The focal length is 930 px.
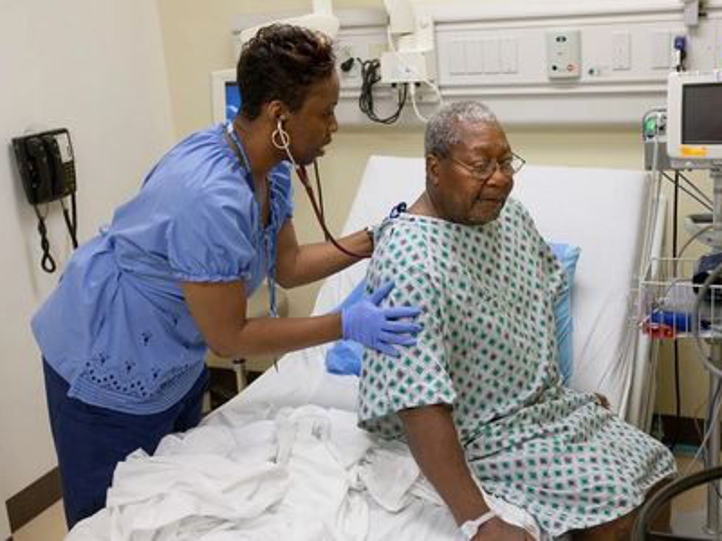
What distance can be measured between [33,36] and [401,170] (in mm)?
1087

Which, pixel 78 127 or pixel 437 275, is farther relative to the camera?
pixel 78 127

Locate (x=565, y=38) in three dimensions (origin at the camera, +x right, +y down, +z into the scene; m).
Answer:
(0.55, -0.62, 2.45)

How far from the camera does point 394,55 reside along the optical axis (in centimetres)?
263

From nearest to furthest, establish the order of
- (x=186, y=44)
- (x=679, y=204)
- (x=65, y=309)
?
(x=65, y=309), (x=679, y=204), (x=186, y=44)

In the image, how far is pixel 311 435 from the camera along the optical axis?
178cm

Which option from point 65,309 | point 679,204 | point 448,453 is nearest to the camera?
point 448,453

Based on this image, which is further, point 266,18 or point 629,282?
point 266,18

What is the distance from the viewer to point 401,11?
2.57 m

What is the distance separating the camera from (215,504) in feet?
4.99

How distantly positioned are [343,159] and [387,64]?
15.9 inches

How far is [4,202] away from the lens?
2.58 metres

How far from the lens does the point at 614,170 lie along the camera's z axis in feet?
7.58

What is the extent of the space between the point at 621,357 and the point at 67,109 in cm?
173

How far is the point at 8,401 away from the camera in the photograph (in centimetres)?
264

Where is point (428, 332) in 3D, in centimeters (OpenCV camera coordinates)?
(12, 11, 157)

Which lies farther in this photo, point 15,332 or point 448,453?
point 15,332

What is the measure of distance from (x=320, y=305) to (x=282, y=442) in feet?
2.40

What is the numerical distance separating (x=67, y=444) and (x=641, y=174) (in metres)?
1.44

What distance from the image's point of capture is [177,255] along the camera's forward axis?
5.28ft

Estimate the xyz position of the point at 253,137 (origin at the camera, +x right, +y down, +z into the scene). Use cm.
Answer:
(-19, -24, 166)

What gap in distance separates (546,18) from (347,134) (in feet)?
2.44

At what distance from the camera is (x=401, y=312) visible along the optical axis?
1566mm
